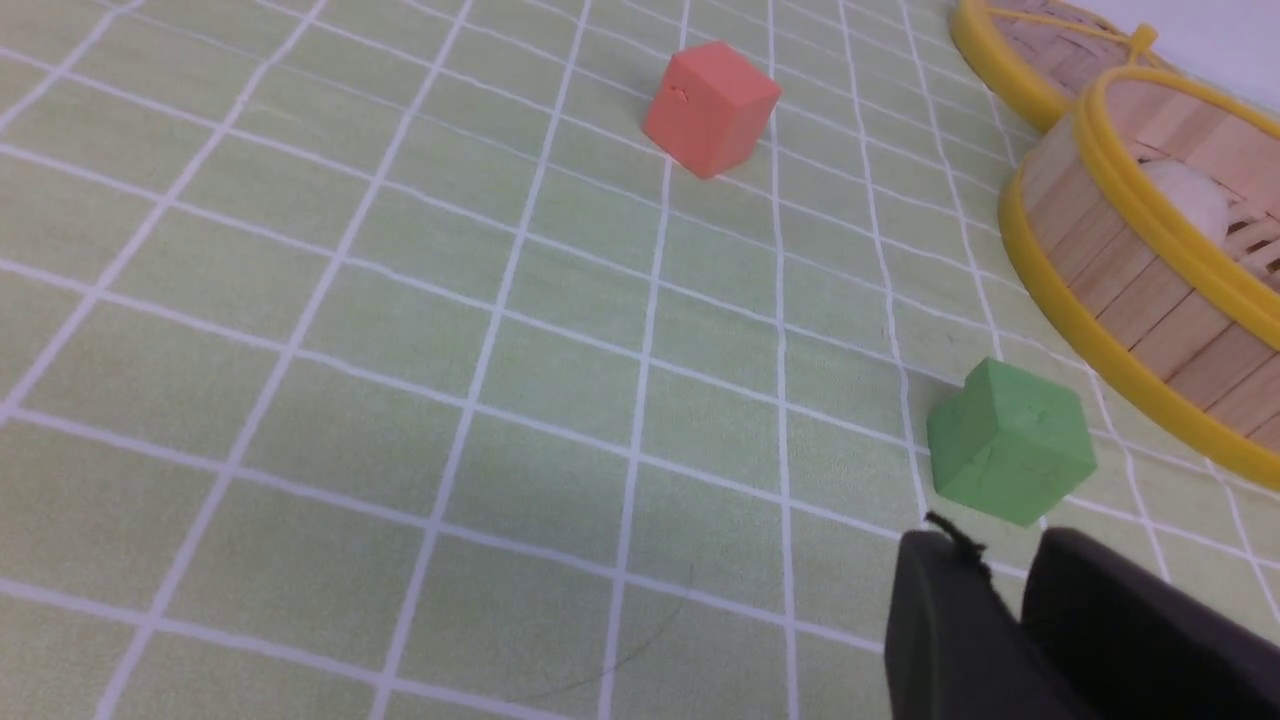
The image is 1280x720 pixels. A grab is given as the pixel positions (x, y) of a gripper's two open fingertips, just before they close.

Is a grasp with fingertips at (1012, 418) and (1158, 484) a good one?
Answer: No

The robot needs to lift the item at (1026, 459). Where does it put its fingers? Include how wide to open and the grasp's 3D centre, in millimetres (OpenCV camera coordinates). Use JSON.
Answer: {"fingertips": [[955, 380], [986, 525]], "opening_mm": 64, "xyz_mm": [108, 26, 303]}

